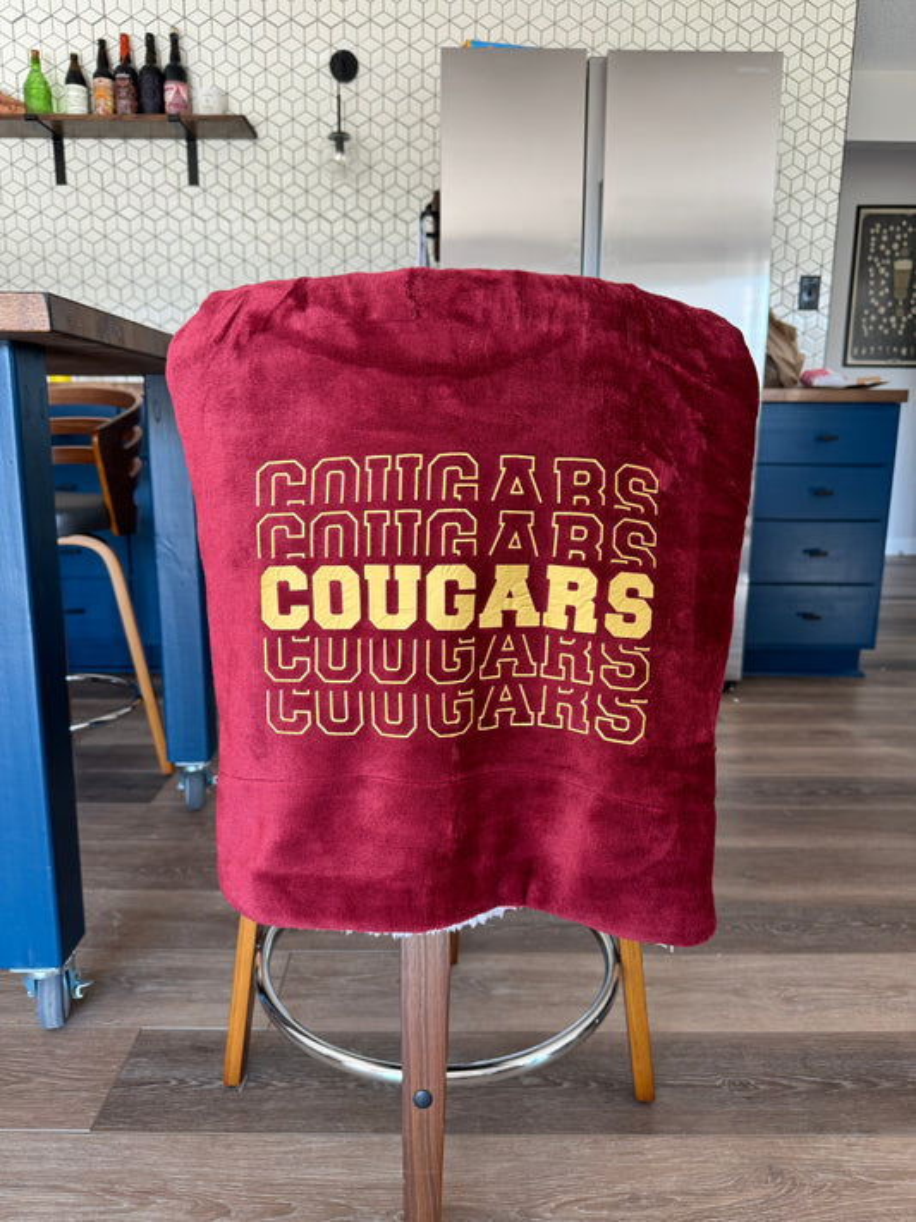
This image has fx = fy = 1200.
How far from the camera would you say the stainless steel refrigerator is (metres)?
3.16 m

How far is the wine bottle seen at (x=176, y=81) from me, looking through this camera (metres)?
3.67 m

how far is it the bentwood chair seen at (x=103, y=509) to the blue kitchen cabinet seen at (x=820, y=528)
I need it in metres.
1.96 m

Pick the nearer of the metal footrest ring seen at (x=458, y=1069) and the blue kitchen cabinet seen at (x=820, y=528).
the metal footrest ring

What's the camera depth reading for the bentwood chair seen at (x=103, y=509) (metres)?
2.50 m

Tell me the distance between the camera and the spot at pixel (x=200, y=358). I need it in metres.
1.37 m

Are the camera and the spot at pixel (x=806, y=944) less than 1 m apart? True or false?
false

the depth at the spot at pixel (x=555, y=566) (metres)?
1.39 m

